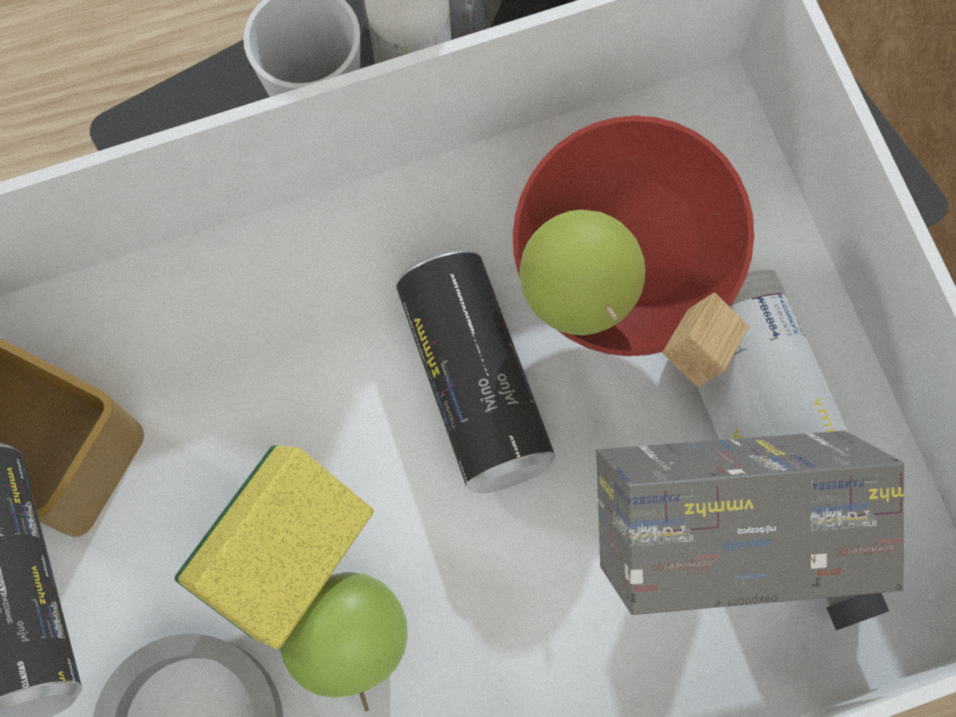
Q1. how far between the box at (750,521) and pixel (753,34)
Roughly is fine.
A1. 338 mm

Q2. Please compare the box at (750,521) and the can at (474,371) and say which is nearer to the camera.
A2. the box

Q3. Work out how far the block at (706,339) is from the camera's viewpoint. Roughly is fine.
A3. 645 mm

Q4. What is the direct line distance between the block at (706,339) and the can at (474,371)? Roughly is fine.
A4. 133 mm

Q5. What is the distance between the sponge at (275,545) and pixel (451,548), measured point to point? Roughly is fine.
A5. 124 mm

